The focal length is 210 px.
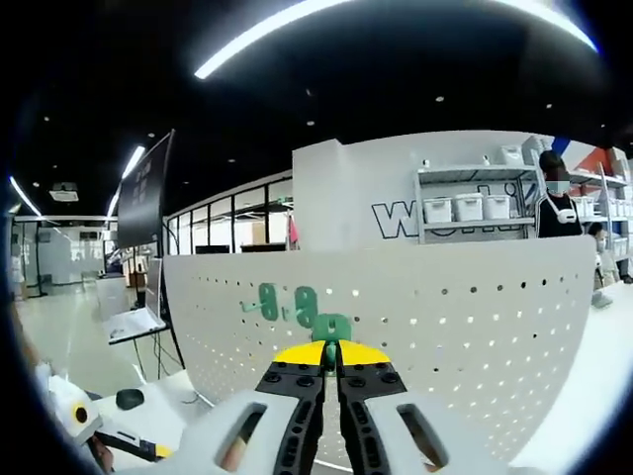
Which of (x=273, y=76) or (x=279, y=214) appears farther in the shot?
(x=279, y=214)

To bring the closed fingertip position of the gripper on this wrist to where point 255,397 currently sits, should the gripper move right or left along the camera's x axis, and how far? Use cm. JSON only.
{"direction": "left", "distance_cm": 3.5}

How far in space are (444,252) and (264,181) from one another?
409.5 cm

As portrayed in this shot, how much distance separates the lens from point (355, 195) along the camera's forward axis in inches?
106.83

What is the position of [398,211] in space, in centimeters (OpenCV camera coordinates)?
(88.7, -40.6, 253.2)

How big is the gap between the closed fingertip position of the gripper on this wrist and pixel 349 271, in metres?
0.07

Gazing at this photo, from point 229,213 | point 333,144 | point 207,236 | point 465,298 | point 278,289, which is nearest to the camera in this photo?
point 465,298

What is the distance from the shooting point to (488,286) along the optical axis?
13.3cm

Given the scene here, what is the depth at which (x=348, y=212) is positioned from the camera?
2709 millimetres

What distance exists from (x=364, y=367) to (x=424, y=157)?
277.4 centimetres

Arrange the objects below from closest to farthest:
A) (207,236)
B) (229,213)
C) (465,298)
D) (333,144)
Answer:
(465,298)
(333,144)
(229,213)
(207,236)

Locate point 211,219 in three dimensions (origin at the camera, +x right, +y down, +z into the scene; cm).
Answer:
(-284.2, -58.8, 451.2)

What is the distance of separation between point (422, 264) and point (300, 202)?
282.7 cm

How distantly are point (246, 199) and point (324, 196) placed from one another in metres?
2.10

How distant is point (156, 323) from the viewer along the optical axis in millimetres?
549

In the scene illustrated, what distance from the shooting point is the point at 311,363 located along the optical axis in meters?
0.08

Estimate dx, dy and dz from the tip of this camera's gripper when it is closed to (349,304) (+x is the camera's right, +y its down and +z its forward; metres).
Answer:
(0.008, 0.000, 0.057)

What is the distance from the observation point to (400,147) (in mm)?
2436

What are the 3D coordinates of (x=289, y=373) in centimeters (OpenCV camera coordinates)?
(-1.6, 5.3, 7.2)

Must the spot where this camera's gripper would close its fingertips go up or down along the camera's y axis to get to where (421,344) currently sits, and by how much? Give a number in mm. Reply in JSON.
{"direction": "down", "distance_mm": 35}

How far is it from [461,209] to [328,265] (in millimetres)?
2044

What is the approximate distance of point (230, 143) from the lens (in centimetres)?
270.3

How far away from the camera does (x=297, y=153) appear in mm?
2918

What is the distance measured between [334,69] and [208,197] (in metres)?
4.13

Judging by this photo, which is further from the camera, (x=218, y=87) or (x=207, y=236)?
(x=207, y=236)

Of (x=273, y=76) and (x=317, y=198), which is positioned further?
(x=317, y=198)

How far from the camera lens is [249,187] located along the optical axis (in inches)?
156.92
